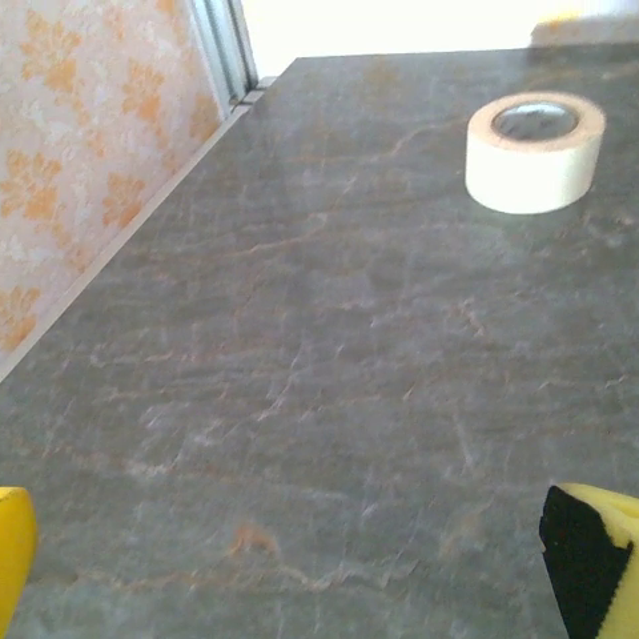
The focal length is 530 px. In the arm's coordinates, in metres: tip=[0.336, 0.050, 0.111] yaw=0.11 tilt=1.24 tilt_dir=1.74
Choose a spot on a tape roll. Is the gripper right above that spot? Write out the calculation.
Tape roll: at (535, 151)
Spot straight below the gripper: below the image
Offset right in the image ≈ 0.120 m
Offset up in the image ≈ 0.204 m
Image right, in the arm's axes = (cos(yaw), sin(yaw)) = (cos(0.11), sin(0.11)) = (0.994, 0.110)
Image up, in the arm's axes = (-sin(yaw), cos(yaw)) = (-0.110, 0.994)
Move = offset right × image right + offset up × image up = 0.120 × (0.994, 0.110) + 0.204 × (-0.110, 0.994) = (0.097, 0.216) m
New position = tip + move = (0.336, 0.050) + (0.097, 0.216) = (0.433, 0.266) m
Distance to move = √(0.097² + 0.216²) = 0.237 m
Lined up (within 0.02 m)? 0.237 ≥ 0.02, so no
